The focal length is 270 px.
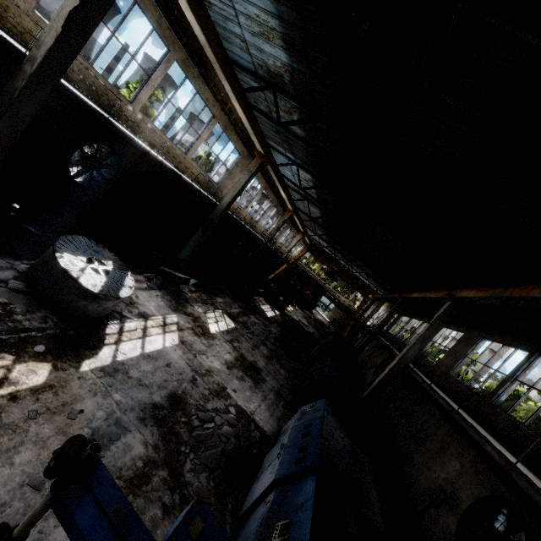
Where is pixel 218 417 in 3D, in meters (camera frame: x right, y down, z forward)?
(-1.24, 3.49, 6.44)

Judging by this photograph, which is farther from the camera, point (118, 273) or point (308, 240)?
point (308, 240)

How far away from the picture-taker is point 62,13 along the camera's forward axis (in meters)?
5.85

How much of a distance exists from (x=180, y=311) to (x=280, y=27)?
1014cm

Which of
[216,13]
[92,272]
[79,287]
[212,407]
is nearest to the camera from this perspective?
[79,287]

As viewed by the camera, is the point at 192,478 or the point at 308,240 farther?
the point at 308,240

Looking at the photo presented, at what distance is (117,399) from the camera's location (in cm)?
537

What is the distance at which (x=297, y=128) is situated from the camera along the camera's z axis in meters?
13.7

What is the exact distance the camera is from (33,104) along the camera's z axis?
625 centimetres

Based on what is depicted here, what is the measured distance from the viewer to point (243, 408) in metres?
8.08

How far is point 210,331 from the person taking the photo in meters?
10.9

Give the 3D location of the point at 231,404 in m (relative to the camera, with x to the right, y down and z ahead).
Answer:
(-1.14, 3.87, 7.82)

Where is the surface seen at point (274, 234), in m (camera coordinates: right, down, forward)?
(0.35, -3.34, 25.17)

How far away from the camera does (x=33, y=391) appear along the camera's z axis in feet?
14.4

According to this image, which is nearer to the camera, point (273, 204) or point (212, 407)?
point (212, 407)

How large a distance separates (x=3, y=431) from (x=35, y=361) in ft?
4.55

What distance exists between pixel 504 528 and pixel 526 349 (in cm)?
683

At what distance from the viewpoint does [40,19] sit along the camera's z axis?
7.65m

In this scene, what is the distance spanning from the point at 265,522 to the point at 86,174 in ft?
46.7

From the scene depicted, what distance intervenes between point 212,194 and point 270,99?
7.88m

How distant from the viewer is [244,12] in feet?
29.2

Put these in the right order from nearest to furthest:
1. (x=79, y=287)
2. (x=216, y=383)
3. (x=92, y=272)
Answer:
1. (x=79, y=287)
2. (x=92, y=272)
3. (x=216, y=383)

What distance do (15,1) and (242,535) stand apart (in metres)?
13.2
